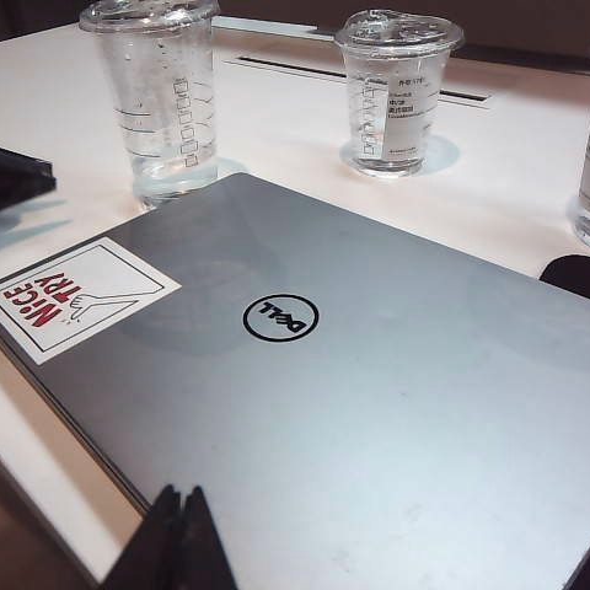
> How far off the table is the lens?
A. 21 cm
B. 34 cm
A
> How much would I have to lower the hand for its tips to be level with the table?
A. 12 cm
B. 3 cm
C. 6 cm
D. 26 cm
A
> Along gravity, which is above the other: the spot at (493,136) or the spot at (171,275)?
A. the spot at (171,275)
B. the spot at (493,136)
A
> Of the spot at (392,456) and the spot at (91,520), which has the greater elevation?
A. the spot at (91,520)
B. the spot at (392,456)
B
